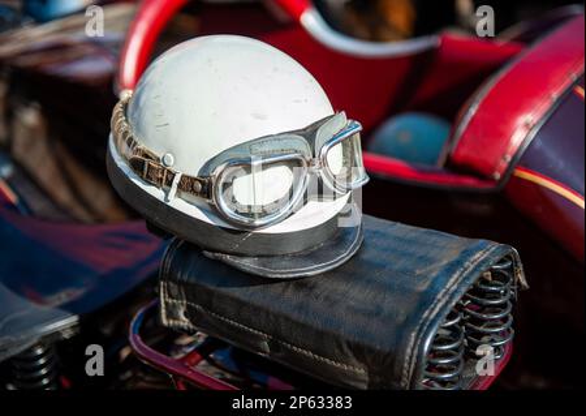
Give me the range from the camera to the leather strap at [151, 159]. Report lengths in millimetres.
Depth: 1070 millimetres.

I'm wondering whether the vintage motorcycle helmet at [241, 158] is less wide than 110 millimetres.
No

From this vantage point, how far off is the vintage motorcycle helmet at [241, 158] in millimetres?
It's 1023 millimetres away.

